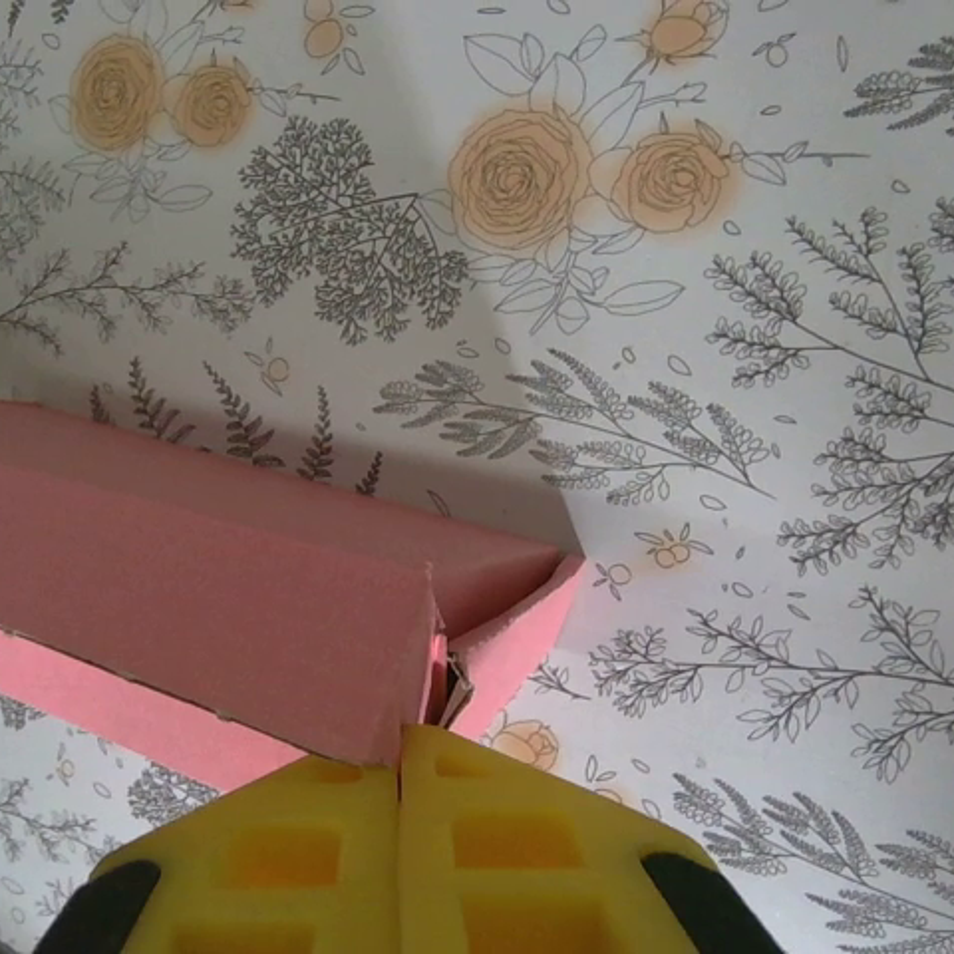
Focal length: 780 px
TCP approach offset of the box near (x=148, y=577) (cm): 1.9
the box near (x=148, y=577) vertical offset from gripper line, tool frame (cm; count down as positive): -1.6
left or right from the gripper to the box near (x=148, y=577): left
